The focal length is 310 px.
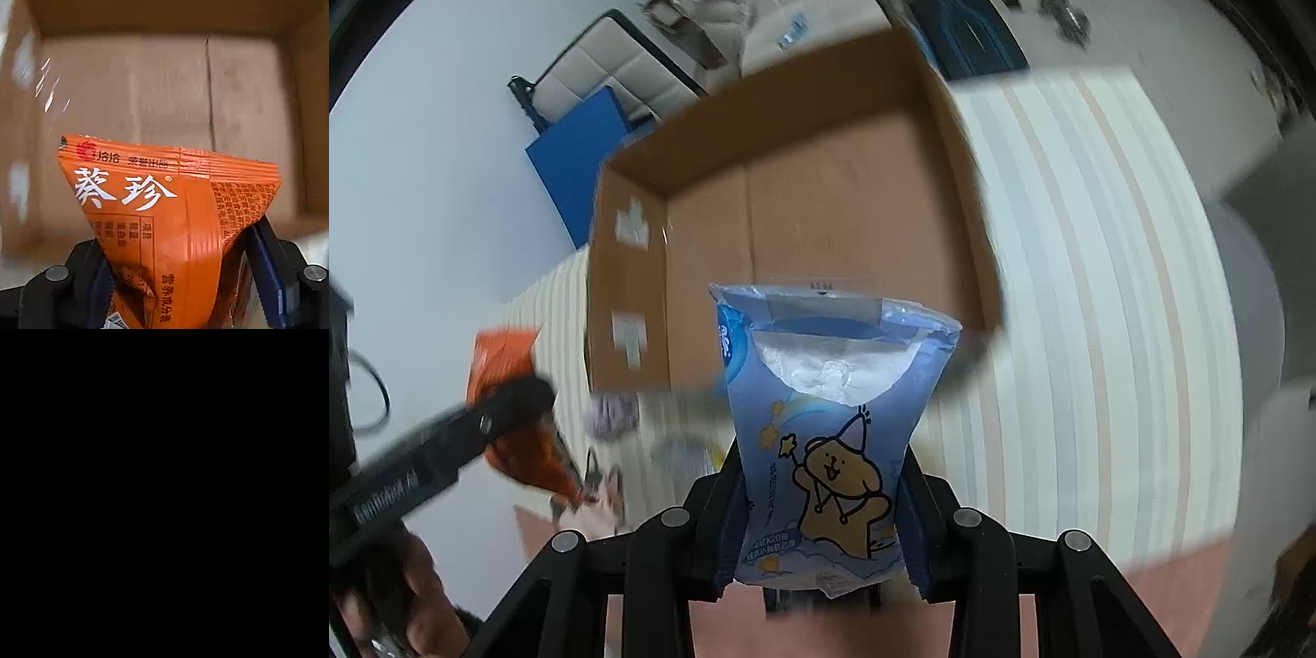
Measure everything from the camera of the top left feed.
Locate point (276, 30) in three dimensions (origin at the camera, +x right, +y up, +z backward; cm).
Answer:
(14.6, 17.3, -35.2)

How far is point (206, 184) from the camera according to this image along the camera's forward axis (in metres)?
0.096

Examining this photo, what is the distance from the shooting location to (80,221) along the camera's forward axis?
13.42 inches

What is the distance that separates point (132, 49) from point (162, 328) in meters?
0.338

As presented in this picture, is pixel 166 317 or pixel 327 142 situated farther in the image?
pixel 327 142

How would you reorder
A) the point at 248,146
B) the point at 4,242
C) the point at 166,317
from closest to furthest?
the point at 166,317 < the point at 4,242 < the point at 248,146

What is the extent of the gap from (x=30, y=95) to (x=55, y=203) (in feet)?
0.418

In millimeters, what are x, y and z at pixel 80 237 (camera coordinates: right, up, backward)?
(-96, -84, -335)

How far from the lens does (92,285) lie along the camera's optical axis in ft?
0.260

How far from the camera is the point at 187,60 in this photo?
0.367m

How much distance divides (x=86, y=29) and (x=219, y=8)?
0.539 ft

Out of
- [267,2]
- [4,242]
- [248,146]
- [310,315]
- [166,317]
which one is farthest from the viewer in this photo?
[248,146]

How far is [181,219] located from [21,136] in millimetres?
268

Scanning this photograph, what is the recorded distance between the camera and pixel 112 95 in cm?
35.6

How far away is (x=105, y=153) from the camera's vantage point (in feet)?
0.302

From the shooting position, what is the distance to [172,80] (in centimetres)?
36.5

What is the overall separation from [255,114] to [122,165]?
307mm

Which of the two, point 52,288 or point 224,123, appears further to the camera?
point 224,123

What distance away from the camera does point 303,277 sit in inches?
2.91

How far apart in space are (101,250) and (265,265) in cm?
5.0

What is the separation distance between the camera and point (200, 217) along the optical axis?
0.089 m

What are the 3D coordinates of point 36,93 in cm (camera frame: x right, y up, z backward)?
(-15.6, 8.4, -34.1)

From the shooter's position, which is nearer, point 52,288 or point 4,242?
point 52,288
